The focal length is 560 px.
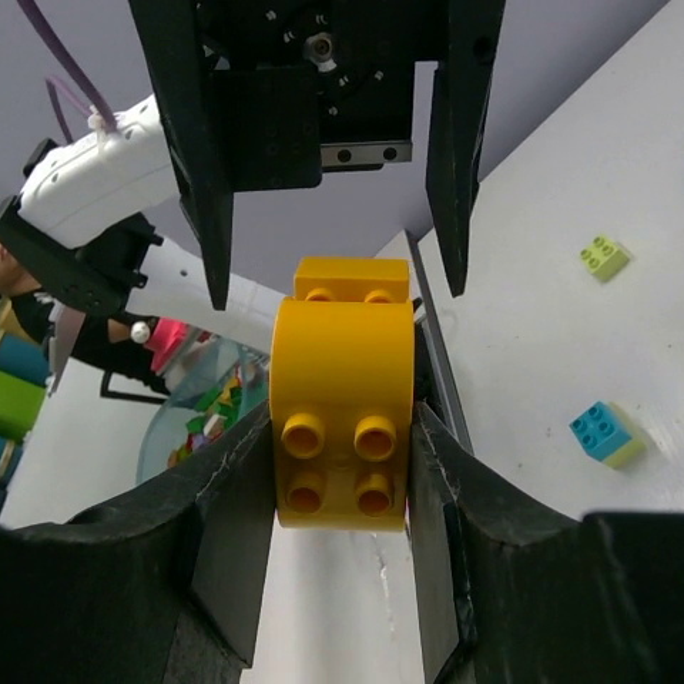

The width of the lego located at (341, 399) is 3.3 centimeters.
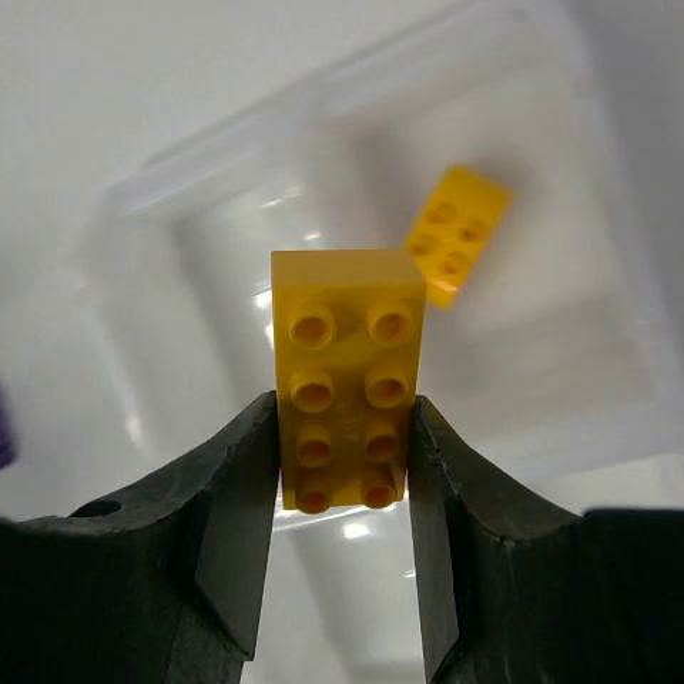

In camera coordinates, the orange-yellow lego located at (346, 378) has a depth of 11.9 centimeters.
